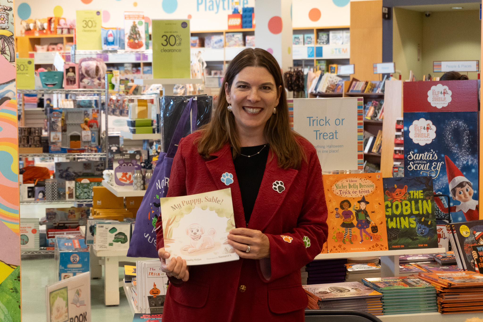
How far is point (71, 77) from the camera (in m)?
5.746
